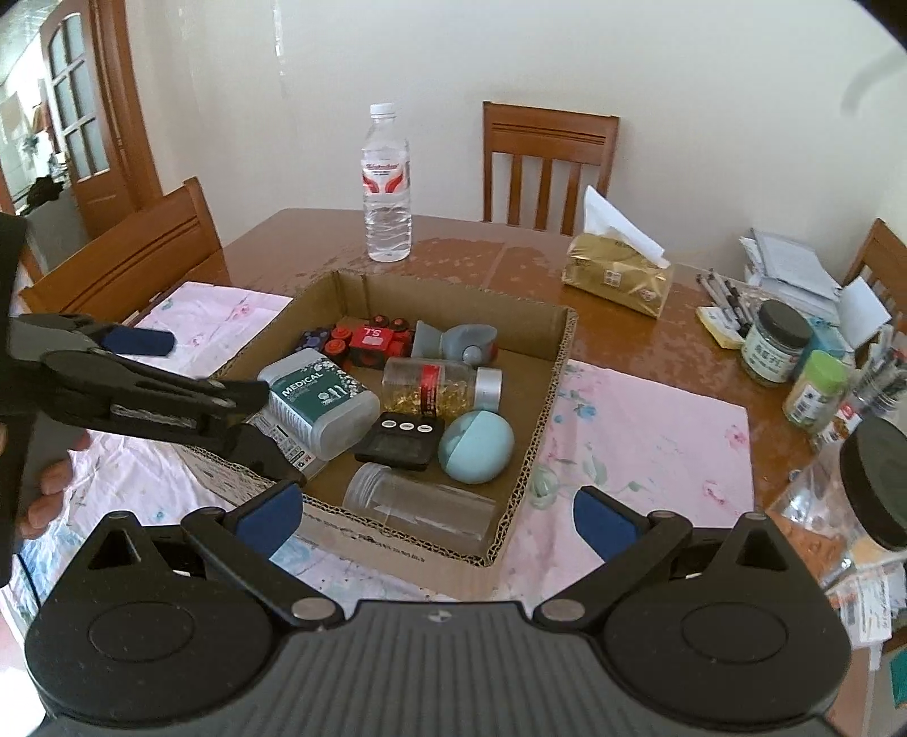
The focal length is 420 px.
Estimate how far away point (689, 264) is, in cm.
113.0
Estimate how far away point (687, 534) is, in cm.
7.6
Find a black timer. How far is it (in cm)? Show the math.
Location: (398, 441)
Opposite edges: (367, 434), (437, 446)
Size in the image = sqrt((437 - 367)**2 + (446 - 434)**2) = 71 px
Actual size ~ 5.2 cm
Depth = focal length * actual size / size in the image = 420 * 5.2 / 71 = 30.8 cm
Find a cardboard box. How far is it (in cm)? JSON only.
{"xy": [533, 331], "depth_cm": 38.3}
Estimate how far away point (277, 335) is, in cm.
36.6
